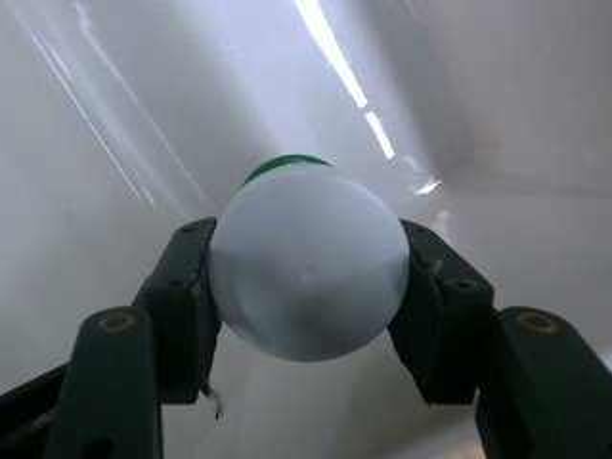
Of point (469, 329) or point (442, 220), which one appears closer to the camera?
point (469, 329)

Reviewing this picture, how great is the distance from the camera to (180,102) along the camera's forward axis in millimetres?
198

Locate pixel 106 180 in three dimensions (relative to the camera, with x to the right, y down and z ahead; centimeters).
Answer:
(-10.2, -2.5, 20.4)

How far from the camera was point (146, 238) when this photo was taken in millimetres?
211

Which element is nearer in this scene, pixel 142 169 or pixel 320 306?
pixel 320 306

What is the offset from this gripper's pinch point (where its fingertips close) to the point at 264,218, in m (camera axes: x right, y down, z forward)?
(-0.006, -0.009, -0.031)

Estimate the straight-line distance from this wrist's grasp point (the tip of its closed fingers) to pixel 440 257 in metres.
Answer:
0.039

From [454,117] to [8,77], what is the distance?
0.218 metres

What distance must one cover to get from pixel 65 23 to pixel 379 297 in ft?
0.650

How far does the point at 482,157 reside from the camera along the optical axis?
0.689 feet

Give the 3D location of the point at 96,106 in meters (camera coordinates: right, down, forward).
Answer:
(-0.103, -0.061, 0.196)

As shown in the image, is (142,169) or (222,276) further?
(142,169)

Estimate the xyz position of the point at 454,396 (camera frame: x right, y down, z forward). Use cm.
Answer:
(2.7, 3.1, 8.0)

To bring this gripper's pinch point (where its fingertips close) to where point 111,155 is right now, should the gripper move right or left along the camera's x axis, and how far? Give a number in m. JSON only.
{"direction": "left", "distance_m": 0.096}

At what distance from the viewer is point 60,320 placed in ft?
0.719

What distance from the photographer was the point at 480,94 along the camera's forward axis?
20.2 cm

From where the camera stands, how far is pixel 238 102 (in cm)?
19.9

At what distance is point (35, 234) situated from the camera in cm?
20.7

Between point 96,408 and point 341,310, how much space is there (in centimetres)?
4.9

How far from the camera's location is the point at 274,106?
0.659 ft

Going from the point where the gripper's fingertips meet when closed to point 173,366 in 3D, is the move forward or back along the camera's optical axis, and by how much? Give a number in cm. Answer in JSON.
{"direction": "back", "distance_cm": 3.9}

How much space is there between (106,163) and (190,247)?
5.70 inches

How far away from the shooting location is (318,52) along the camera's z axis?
196mm

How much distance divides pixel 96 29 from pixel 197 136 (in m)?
0.069

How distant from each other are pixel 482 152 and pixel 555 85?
0.040m
